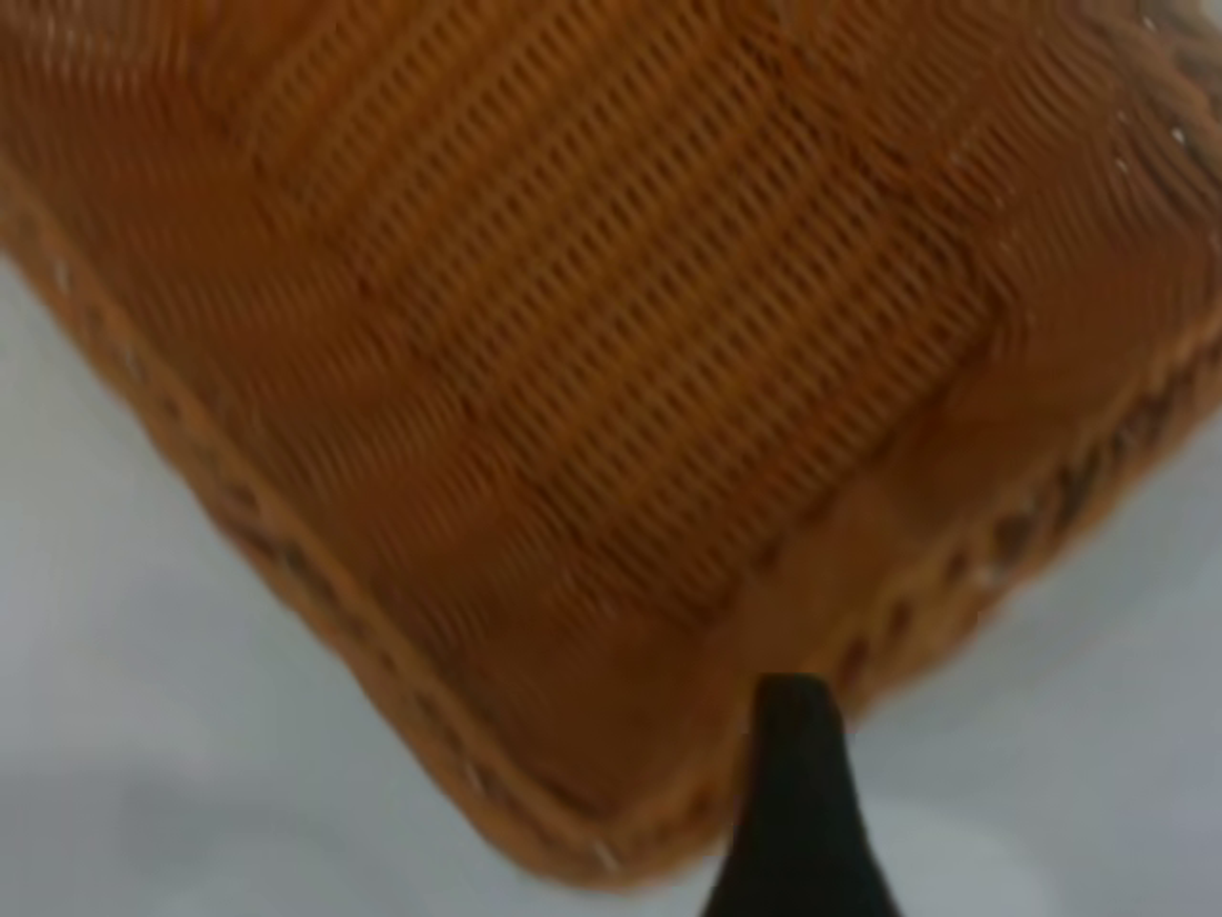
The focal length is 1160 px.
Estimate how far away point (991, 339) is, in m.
0.290
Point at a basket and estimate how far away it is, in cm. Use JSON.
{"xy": [571, 344], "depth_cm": 31.2}
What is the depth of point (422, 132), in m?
0.319
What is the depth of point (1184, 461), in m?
0.286
